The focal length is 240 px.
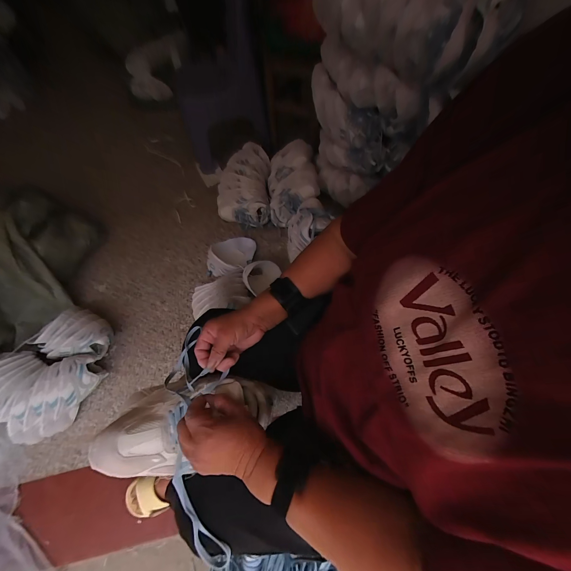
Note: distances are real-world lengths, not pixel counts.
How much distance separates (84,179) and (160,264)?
0.767 meters

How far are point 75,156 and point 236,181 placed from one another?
90.9 centimetres

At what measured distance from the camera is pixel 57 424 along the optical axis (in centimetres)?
73.3

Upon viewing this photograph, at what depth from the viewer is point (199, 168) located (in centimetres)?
125.5

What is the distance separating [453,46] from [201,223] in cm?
98.0

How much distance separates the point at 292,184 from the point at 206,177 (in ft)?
1.828

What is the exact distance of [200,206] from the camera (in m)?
1.148

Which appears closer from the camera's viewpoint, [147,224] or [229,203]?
[229,203]

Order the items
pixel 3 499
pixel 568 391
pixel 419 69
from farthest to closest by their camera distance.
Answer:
pixel 3 499 → pixel 419 69 → pixel 568 391

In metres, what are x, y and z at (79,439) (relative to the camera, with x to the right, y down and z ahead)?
(-0.653, 0.488, 0.763)

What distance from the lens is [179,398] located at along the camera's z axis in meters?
0.371

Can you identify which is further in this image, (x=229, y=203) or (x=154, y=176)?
(x=154, y=176)

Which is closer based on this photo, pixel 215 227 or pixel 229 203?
pixel 229 203

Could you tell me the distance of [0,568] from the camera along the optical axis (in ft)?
2.042

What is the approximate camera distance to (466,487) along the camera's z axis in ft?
0.537

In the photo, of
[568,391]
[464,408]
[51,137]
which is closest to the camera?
[568,391]

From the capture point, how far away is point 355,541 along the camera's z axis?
0.228m

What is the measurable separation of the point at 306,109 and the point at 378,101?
0.434m

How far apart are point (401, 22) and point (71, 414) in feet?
4.364

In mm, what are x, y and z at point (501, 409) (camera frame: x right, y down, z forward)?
(136, 78, 152)

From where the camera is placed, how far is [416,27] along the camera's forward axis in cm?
49.3

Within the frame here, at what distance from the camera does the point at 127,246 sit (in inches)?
42.76

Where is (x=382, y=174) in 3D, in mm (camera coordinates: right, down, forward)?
(366, -418, 911)
